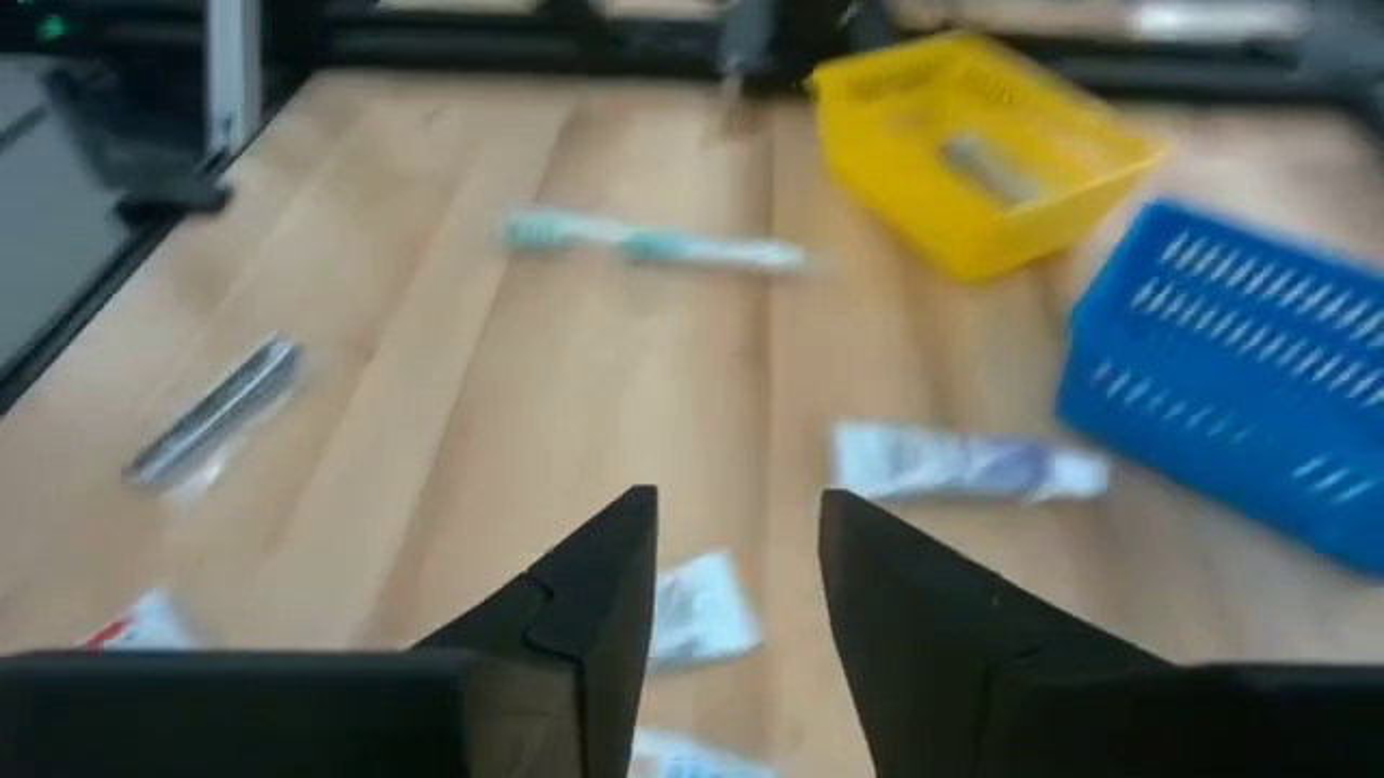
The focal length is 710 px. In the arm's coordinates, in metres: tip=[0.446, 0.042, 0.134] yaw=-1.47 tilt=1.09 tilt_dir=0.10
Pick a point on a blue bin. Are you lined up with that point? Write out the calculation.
Blue bin: pixel (1257, 316)
Where the gripper would land if lowered vertically: (723, 760)
Error right in the picture ≈ 0.244 m
Error up in the picture ≈ 0.173 m
Picture right, in the arm's axes = (cos(yaw), sin(yaw)) = (cos(-1.47), sin(-1.47)) = (0.101, -0.995)
Picture up, in the arm's axes = (-sin(yaw), cos(yaw)) = (0.995, 0.101)
Move = error right × picture right + error up × picture up = 0.244 × (0.101, -0.995) + 0.173 × (0.995, 0.101) = (0.197, -0.225) m
Target = tip + move = (0.446, 0.042) + (0.197, -0.225) = (0.643, -0.183) m
Length of the move = √(0.197² + (-0.225)²) = 0.299 m
Lined up (within 0.02 m)? 0.299 ≥ 0.02, so no
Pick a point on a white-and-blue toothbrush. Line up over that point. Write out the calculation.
White-and-blue toothbrush: pixel (541, 227)
Where the gripper would land if lowered vertically: (723, 760)
Error right in the picture ≈ -0.087 m
Error up in the picture ≈ 0.251 m
Picture right, in the arm's axes = (cos(yaw), sin(yaw)) = (cos(-1.47), sin(-1.47)) = (0.101, -0.995)
Picture up, in the arm's axes = (-sin(yaw), cos(yaw)) = (0.995, 0.101)
Move = error right × picture right + error up × picture up = -0.087 × (0.101, -0.995) + 0.251 × (0.995, 0.101) = (0.241, 0.112) m
Target = tip + move = (0.446, 0.042) + (0.241, 0.112) = (0.687, 0.154) m
Length of the move = √(0.241² + 0.112²) = 0.266 m
Lined up before moving (within 0.02 m)? 0.266 ≥ 0.02, so no
